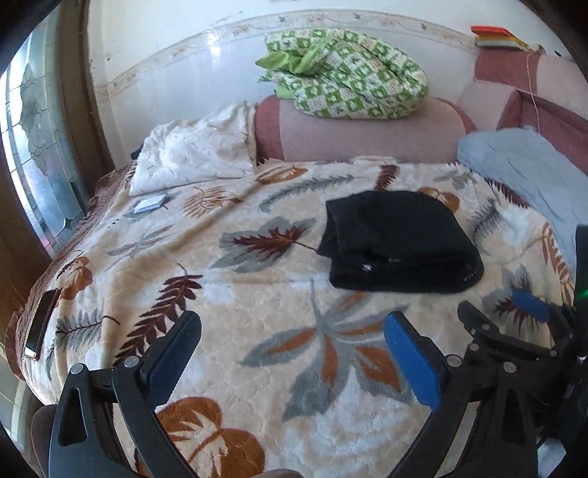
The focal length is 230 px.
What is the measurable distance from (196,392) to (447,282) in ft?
0.942

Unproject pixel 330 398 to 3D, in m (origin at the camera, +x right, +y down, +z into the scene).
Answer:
(0.031, 0.124, 0.153)

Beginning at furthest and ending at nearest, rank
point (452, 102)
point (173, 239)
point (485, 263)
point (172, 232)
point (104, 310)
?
point (452, 102) > point (172, 232) > point (173, 239) > point (485, 263) > point (104, 310)

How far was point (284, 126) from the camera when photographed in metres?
0.600

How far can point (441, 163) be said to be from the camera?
1.894 feet

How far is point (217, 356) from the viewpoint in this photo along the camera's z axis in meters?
0.192

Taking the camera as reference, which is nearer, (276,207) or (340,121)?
(276,207)

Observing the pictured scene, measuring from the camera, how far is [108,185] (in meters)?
0.565

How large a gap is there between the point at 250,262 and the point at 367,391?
21.1 centimetres

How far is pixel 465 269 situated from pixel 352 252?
5.73 inches

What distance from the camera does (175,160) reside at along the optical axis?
20.93 inches

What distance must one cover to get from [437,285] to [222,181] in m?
0.526

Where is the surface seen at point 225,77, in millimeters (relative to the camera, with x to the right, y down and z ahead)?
(-282, -713, 720)

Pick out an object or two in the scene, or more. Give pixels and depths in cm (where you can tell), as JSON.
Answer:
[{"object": "small packet", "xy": [148, 203], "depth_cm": 48.3}, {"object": "phone", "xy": [40, 323]}, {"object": "leaf-patterned blanket", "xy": [235, 294], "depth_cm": 25.5}, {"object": "white pillow", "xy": [195, 158], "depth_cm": 53.7}]

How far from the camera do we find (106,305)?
213 millimetres

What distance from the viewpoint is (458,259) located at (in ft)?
0.648

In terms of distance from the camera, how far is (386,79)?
41.0 centimetres

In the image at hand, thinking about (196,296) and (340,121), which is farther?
(340,121)
